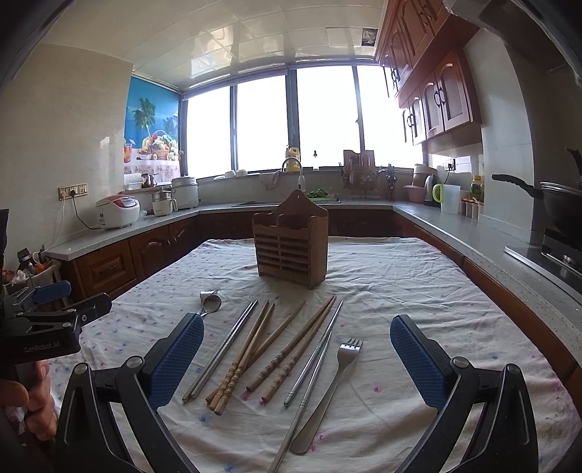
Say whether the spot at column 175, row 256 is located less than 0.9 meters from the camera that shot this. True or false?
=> False
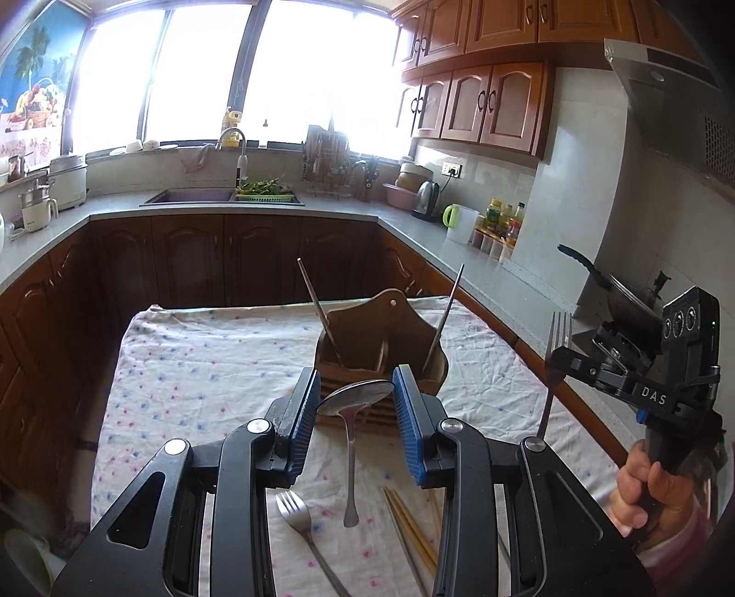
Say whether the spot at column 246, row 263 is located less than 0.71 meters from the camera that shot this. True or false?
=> False
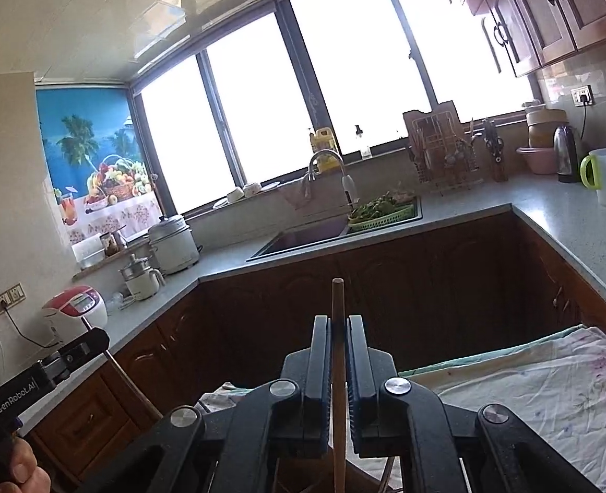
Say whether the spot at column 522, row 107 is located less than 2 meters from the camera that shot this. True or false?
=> True
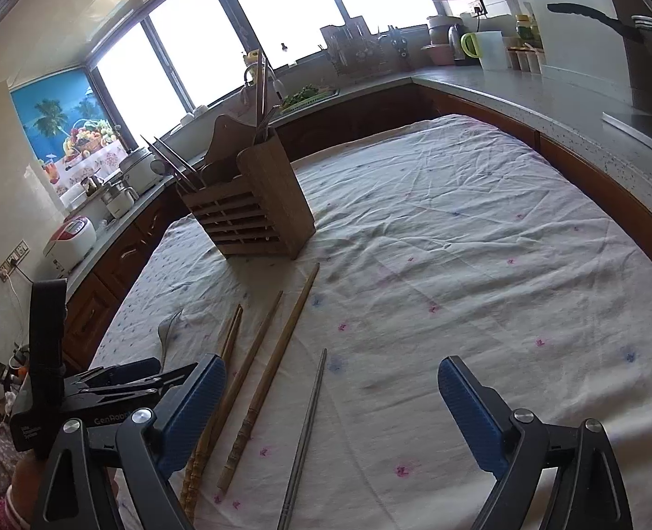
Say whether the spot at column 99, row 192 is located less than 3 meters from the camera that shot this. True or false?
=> True
